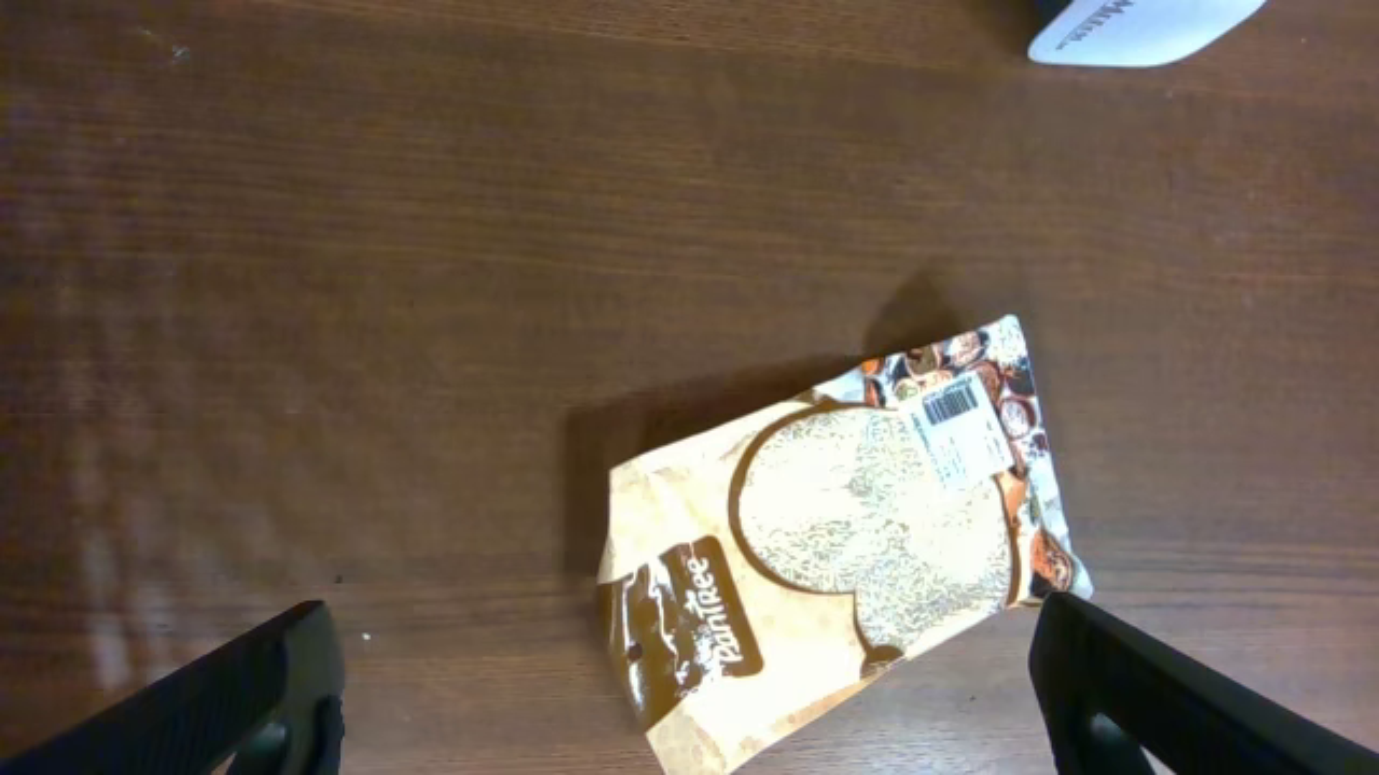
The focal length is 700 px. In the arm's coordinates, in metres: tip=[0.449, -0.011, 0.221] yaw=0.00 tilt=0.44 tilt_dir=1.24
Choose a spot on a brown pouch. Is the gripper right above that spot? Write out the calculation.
Brown pouch: at (834, 528)
Going straight down, the gripper lands at: (613, 442)
Error right in the picture ≈ 0.103 m
Error up in the picture ≈ -0.039 m
Picture right, in the arm's axes = (cos(yaw), sin(yaw)) = (cos(0.00), sin(0.00)) = (1.000, 0.000)
Picture up, in the arm's axes = (-sin(yaw), cos(yaw)) = (0.000, 1.000)
Move = error right × picture right + error up × picture up = 0.103 × (1.000, 0.000) + (-0.039) × (0.000, 1.000) = (0.103, -0.039) m
Target = tip + move = (0.449, -0.011) + (0.103, -0.039) = (0.552, -0.050) m
Distance to move = √(0.103² + (-0.039)²) = 0.110 m
Lined up (within 0.02 m)? 0.110 ≥ 0.02, so no
